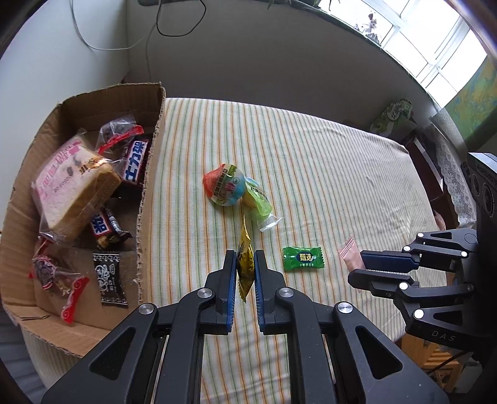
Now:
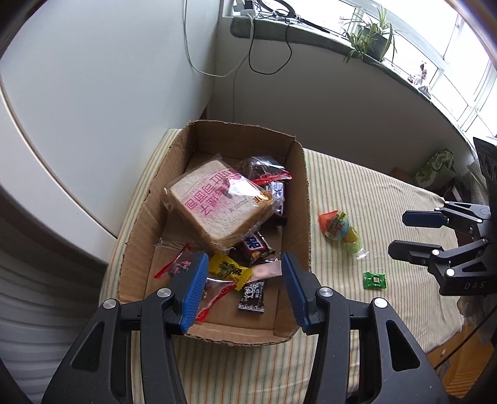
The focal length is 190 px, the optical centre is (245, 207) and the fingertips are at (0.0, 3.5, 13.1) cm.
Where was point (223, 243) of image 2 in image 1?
[61, 231]
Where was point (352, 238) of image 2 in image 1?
[253, 201]
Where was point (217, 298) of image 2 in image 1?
[76, 294]
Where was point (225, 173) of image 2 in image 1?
[67, 149]
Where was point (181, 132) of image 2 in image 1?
[49, 117]
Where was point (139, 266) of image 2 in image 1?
[21, 267]
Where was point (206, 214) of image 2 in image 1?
[48, 201]
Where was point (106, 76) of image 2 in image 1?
out of view
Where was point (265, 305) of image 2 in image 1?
[126, 297]
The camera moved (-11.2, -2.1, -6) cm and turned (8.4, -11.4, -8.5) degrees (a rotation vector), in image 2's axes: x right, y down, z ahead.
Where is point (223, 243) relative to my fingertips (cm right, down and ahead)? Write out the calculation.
Same point in image 1: (61, 231)
Lens distortion: too large to triangulate
Depth ≈ 18.2 cm
Right of the camera = (x - centre x) · depth / focal length = (223 - 245) · 18.2 / 190 = -2.1 cm
Down from the camera = (y - centre y) · depth / focal length = (243 - 207) · 18.2 / 190 = 3.4 cm
Offset = (right, down, depth) - fingertips = (-2.1, 3.4, 18.2) - (0.0, 3.5, 13.1) = (-2.1, -0.1, 5.1) cm
If I closed now, would that point be between the fingertips? no
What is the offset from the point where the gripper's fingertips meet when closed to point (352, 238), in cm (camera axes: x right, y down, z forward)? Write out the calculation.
Same point in image 1: (253, 201)
Lens distortion: too large to triangulate
Depth ≈ 24.1 cm
Right of the camera ≈ 15.7 cm
Down from the camera ≈ 4.5 cm
Offset = (right, down, depth) - fingertips = (15.7, 4.5, 24.1) - (0.0, 3.5, 13.1) = (15.7, 1.0, 11.0) cm
If I closed now, would that point be between the fingertips? no
